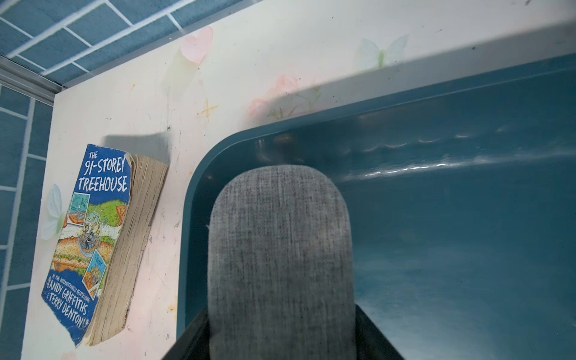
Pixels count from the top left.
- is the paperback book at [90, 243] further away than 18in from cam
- No
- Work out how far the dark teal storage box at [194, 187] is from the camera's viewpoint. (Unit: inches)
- 5.7in
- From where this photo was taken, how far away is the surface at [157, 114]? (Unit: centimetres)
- 27.4cm
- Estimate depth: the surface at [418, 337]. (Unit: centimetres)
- 14.6cm
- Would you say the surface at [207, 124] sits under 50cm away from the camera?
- Yes
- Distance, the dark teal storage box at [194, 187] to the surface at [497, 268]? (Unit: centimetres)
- 21.8cm
